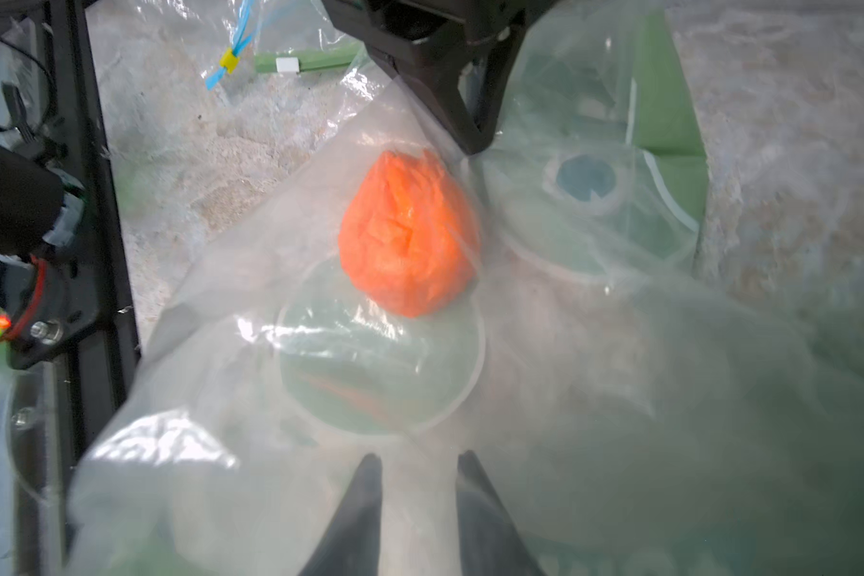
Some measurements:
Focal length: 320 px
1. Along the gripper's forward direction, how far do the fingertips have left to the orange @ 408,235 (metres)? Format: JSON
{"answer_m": 0.063}
